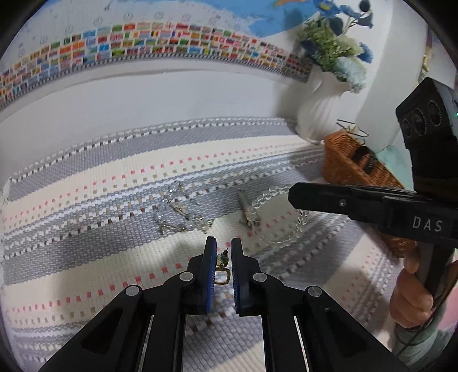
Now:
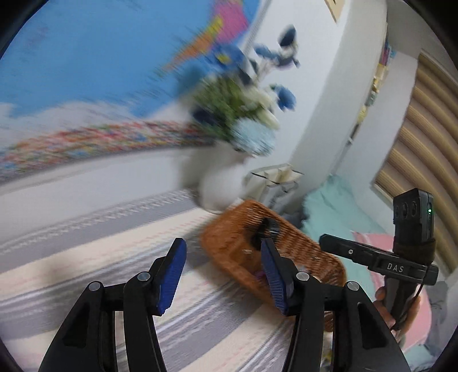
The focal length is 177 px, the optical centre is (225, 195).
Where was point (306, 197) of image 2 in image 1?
hidden
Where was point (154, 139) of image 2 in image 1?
[263, 58]
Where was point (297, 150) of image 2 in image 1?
[362, 112]
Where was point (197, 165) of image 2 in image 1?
[292, 97]
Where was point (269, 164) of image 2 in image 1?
[340, 119]
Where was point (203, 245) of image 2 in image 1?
[328, 147]
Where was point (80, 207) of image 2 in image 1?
[177, 111]
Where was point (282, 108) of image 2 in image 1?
[362, 60]
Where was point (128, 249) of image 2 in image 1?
[239, 154]
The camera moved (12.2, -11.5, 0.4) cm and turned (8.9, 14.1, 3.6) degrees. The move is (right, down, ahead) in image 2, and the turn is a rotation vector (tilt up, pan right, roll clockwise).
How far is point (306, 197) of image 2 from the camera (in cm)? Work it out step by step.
In image 1: hidden, so can't triangulate
Depth by eye ≈ 72.4 cm
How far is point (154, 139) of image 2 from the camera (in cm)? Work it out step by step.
In image 1: (263, 58)
Lens distortion: too large to triangulate
Depth by eye ≈ 29.9 cm
